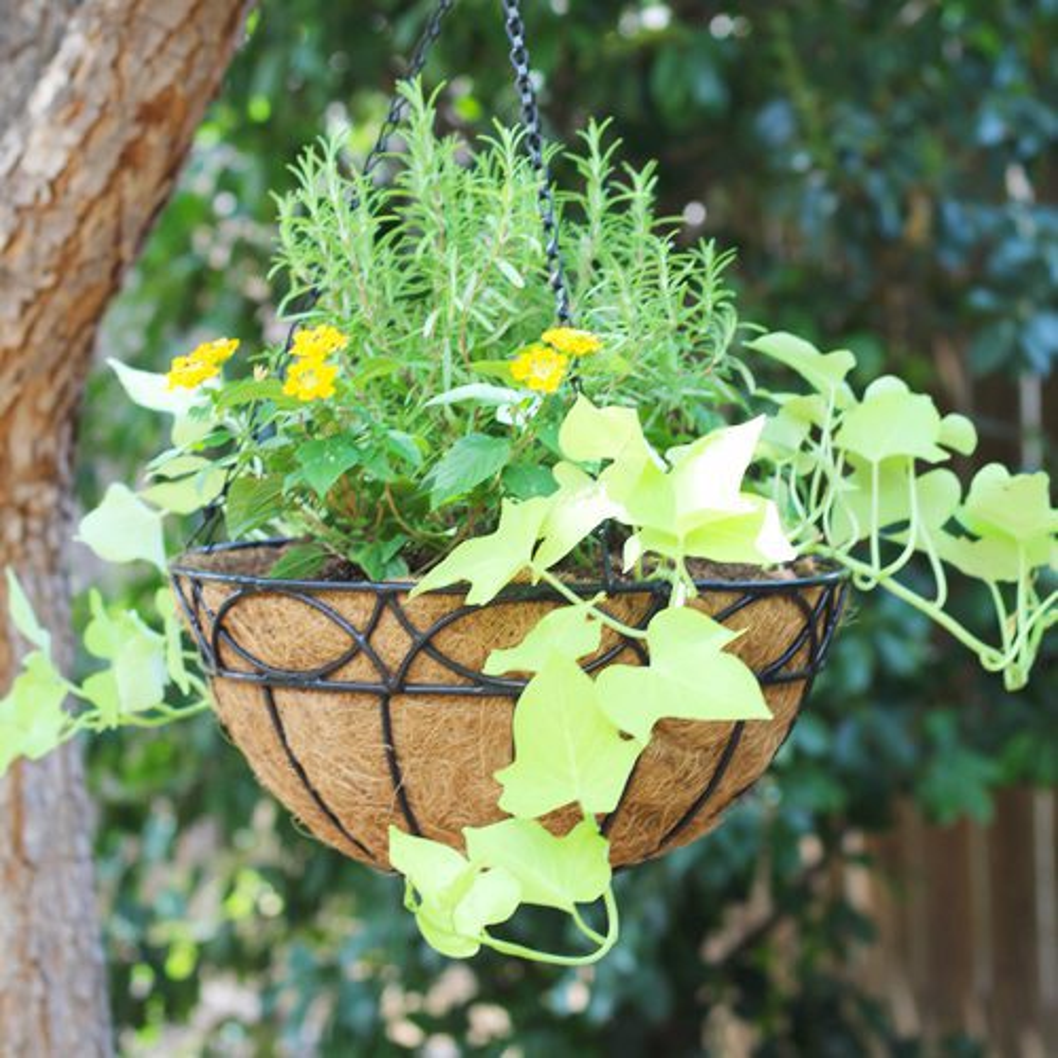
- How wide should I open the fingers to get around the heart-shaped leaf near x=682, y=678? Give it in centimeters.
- Roughly 6.9 cm.
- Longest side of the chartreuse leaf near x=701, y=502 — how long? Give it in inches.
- That's around 3.4 in.
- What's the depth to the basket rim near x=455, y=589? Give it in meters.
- I'd say 1.133 m.
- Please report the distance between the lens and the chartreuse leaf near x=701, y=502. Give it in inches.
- The chartreuse leaf near x=701, y=502 sits about 42.3 in away.
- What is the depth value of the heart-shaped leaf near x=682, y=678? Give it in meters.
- 1.048 m from the camera.
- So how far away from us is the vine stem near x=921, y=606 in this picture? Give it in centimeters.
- Roughly 124.5 cm from the viewpoint.
